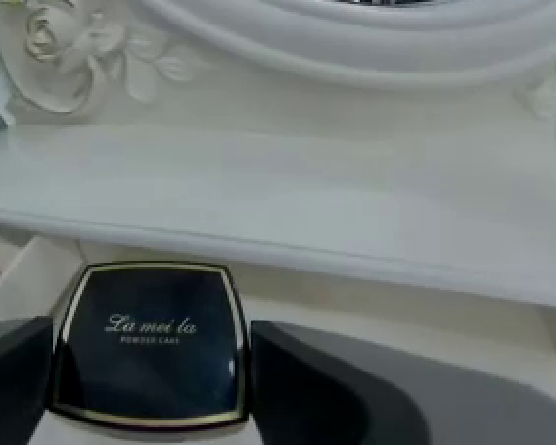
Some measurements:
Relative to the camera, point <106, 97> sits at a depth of 213 millimeters.
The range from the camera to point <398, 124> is 218 millimeters.
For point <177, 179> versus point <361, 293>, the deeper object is point <361, 293>.
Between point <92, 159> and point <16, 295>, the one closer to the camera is point <16, 295>.
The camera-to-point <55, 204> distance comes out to 150 millimeters.
